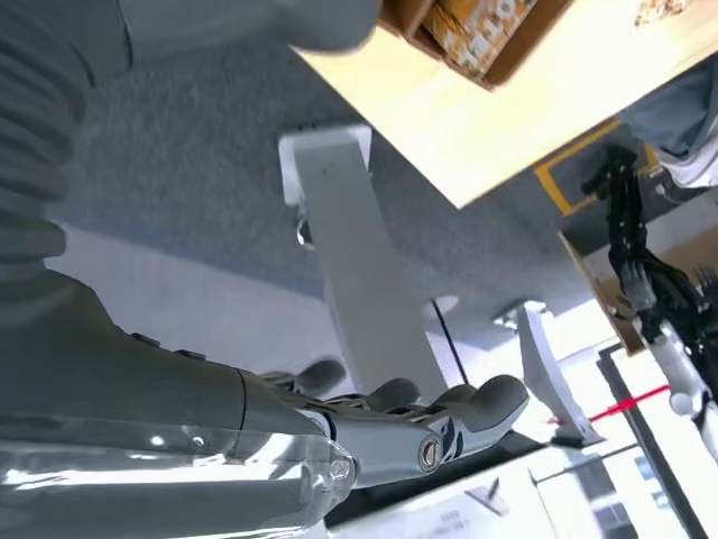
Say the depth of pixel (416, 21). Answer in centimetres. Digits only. 24
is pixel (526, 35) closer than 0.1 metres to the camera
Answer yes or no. no
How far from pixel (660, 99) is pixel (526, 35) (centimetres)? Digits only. 73
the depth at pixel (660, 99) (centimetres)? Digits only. 80
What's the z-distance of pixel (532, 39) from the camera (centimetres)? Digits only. 25
